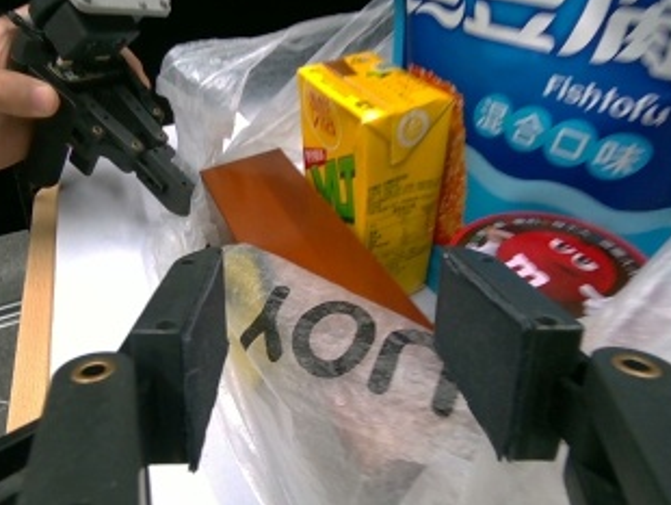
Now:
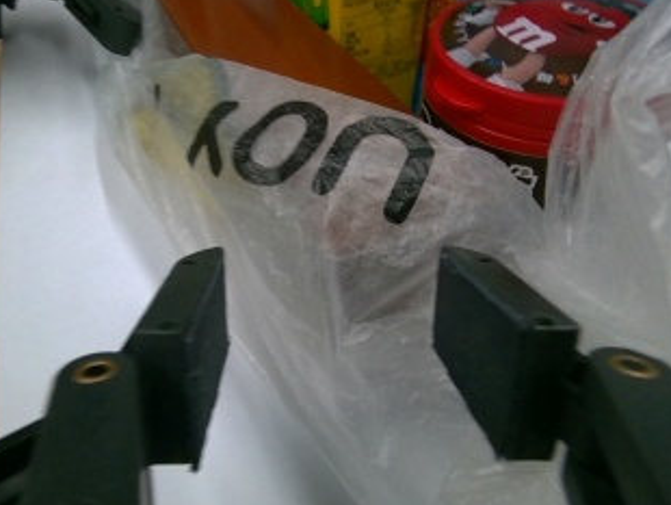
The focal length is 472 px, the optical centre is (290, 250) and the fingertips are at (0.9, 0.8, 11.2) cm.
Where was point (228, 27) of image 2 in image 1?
[271, 223]
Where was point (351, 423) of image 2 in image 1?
out of view
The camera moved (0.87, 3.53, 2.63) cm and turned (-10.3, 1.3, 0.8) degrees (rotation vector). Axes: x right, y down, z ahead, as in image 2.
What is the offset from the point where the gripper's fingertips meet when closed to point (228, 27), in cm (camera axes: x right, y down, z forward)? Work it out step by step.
Match in image 1: (271, 223)
Lens distortion: small
With the camera's turn undone = (271, 223) rotated by (10.3, -1.3, -0.8) degrees = (259, 136)
Disparity in y = 136 - 27 = 109 px
Pixels from centre = 136 - 250 = -114 px
Depth = (focal length * move down - pixels from centre * move ahead) / disparity = (472 * 3.53 - (-114) * 2.63) / 109 = (1666.16 - (-299.82)) / 109 = 1965.98 / 109 = 18.0 cm
Right of the camera = (x - centre x) * depth / focal length = (228 - 290) * 18.0 / 472 = -2.4 cm
Down from the camera = (y - centre y) * depth / focal length = (27 - 250) * 18.0 / 472 = -8.5 cm
From the fingertips = (right, down, depth) - fingertips = (-2.4, -8.5, 18.0) - (0.9, 0.8, 11.2) = (-3.3, -9.3, 6.8) cm
Between the fingers? no
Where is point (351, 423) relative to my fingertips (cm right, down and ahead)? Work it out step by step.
Match in image 1: out of view, so can't triangulate
Depth by eye: about 12.2 cm
Right of the camera = (x - centre x) * depth / focal length = (351 - 290) * 12.2 / 472 = 1.6 cm
Down from the camera = (y - centre y) * depth / focal length = (423 - 250) * 12.2 / 472 = 4.5 cm
From the fingertips = (right, down, depth) - fingertips = (1.6, 4.5, 12.2) - (0.9, 0.8, 11.2) = (0.7, 3.7, 1.0) cm
Between the fingers? no
